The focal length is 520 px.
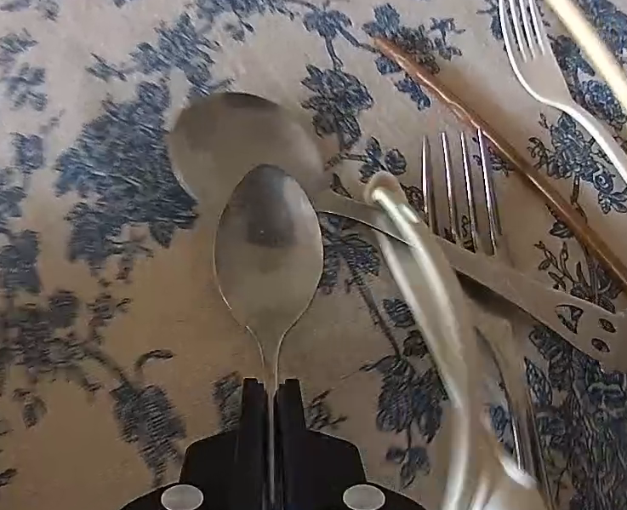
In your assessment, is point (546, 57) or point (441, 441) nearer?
point (441, 441)

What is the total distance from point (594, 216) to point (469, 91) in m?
0.065

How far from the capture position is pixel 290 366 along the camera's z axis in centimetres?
14.3

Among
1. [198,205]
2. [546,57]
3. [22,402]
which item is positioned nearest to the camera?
[22,402]

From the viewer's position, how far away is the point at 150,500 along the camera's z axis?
75 millimetres

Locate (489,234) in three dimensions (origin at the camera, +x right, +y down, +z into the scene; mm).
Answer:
(57, -7, 162)

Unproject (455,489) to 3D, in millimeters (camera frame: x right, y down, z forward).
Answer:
(37, 60, 121)

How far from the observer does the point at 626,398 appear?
0.141 m

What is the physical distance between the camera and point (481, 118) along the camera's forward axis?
0.176 metres

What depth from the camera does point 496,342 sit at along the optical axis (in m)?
0.147

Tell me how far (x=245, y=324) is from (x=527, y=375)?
0.275 ft

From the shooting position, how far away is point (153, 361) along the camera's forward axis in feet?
0.466

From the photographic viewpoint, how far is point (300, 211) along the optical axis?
0.147 meters

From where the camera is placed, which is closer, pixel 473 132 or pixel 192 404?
pixel 192 404

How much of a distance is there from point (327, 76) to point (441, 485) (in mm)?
143

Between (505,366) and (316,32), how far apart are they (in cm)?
14.2

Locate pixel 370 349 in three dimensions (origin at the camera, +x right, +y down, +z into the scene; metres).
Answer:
(0.016, 0.027, 0.146)

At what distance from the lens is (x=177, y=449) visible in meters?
0.132

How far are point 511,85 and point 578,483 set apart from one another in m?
0.145

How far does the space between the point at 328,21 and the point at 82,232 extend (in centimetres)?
12.6

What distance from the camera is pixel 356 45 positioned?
19.3cm

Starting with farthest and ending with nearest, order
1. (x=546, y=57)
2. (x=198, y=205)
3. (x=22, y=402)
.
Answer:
(x=546, y=57) > (x=198, y=205) > (x=22, y=402)
